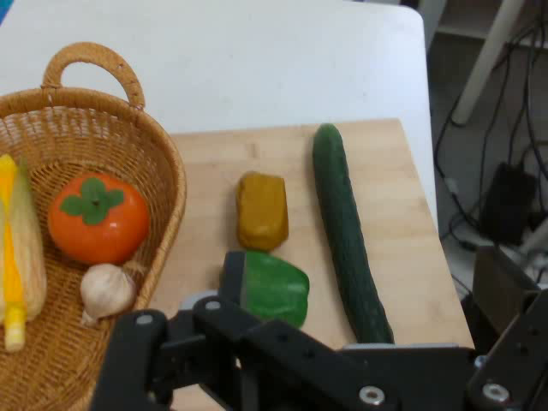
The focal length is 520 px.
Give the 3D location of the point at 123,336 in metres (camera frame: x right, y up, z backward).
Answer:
(-0.035, -0.031, -0.122)

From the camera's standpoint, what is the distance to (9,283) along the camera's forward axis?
0.451 meters

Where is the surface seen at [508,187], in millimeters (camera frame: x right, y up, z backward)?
(580, 44, -1297)

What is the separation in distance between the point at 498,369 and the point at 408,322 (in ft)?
1.413

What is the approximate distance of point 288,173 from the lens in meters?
0.599

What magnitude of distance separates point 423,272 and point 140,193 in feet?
1.024

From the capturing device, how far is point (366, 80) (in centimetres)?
71.0

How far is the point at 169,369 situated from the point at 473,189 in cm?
130.1

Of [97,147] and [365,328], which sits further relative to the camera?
[97,147]

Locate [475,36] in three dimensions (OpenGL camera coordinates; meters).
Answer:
(0.469, 0.394, -1.220)

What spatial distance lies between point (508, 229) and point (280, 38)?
30.98 inches

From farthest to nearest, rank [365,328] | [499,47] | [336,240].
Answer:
[499,47], [336,240], [365,328]

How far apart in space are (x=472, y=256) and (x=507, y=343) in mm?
1182

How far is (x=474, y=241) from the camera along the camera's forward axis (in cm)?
123.4

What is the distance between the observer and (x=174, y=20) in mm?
752

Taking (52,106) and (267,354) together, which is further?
(52,106)

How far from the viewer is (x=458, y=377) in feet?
0.356

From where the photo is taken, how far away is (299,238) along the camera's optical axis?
21.83 inches

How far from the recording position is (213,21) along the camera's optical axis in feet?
2.480

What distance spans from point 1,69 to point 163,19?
0.227m

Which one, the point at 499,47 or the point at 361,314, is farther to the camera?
the point at 499,47

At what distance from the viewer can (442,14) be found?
1.232 metres

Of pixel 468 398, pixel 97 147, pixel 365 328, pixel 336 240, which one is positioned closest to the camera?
pixel 468 398
